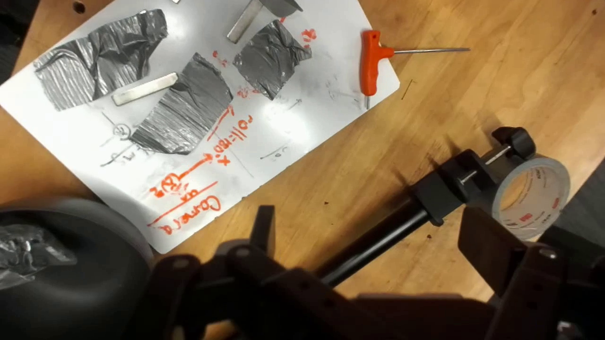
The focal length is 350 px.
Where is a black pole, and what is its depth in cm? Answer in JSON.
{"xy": [408, 217], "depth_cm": 36.9}
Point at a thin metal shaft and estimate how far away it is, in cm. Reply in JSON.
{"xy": [429, 50], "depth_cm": 34.5}
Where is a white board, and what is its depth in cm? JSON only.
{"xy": [290, 123], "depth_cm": 34.0}
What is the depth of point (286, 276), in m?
0.094
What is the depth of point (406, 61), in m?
0.349
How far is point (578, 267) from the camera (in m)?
0.116
